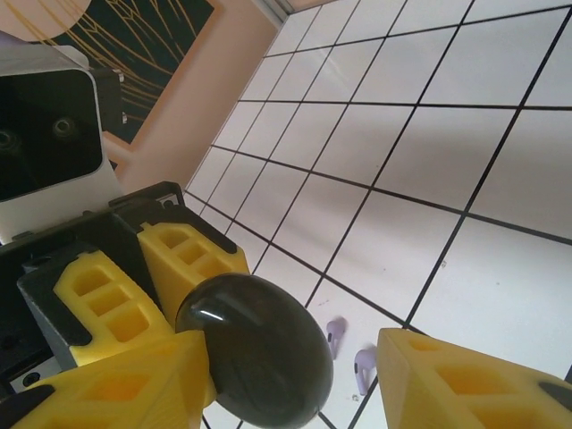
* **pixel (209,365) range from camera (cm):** 9.4
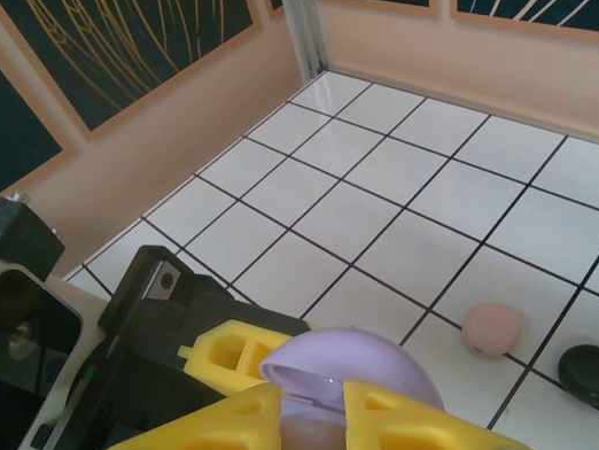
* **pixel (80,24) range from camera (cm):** 56.4
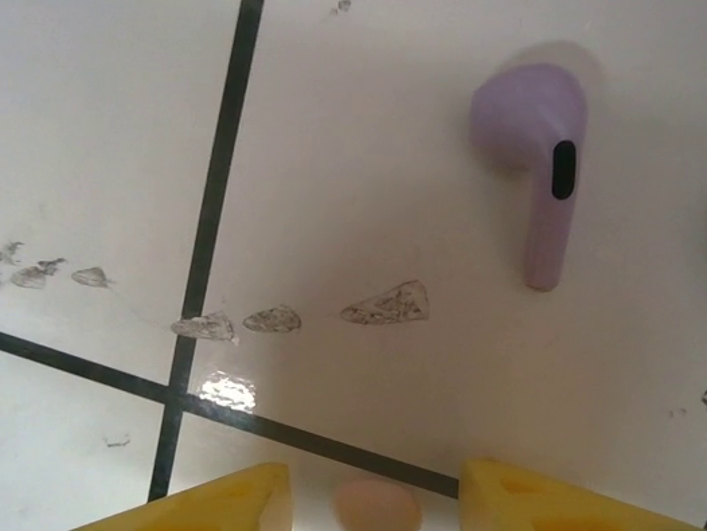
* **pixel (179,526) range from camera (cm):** 6.9
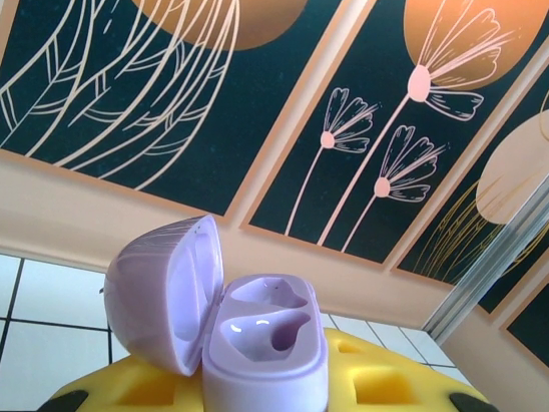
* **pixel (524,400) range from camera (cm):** 76.6
